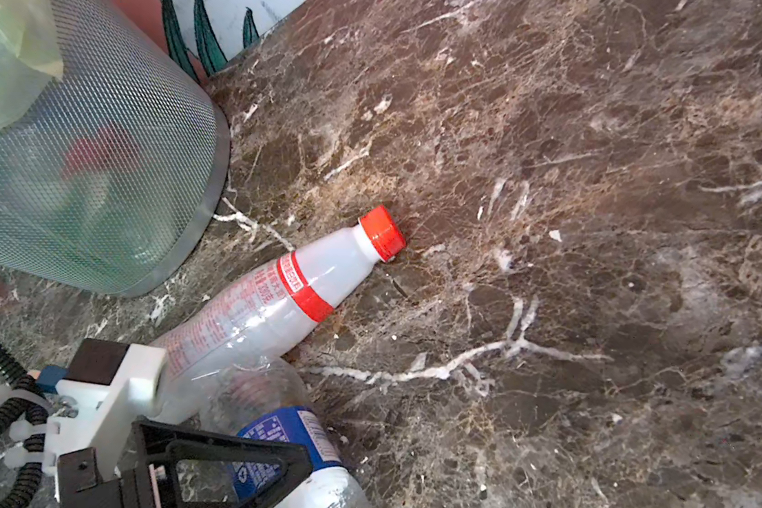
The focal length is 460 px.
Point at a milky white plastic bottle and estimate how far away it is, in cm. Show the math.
Pixel: (252, 324)
Edges: (244, 275), (292, 348)
Apparent size = √((292 - 244)² + (348 - 275)²) = 87 px
True size ≈ 5.3 cm
Distance = focal length · true size / apparent size = 460 · 5.3 / 87 = 28.0 cm
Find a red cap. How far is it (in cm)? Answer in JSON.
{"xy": [381, 229], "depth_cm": 28.3}
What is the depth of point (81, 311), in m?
0.498
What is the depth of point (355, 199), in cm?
34.1
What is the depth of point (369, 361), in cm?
29.5
